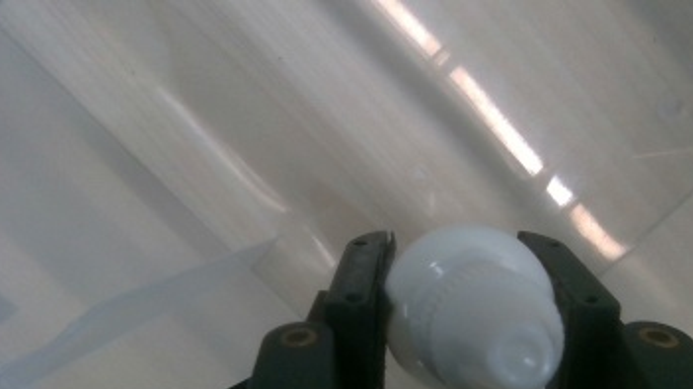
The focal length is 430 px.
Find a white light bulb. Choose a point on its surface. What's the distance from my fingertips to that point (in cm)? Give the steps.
Where the fingertips would meet: pixel (445, 261), depth ≈ 11.2 cm
White light bulb: pixel (472, 318), depth ≈ 6.8 cm
Ahead = object depth - fingertip depth = 6.8 - 11.2 = -4.4 cm
Right of the fingertips ≈ 0.1 cm
Down from the fingertips ≈ 0.6 cm
Total distance = √(ahead² + right² + down²) = √((-4.4)² + 0.1² + 0.6²) = 4.4 cm
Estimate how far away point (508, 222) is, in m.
0.158
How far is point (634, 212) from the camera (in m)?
0.157
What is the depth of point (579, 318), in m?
0.074
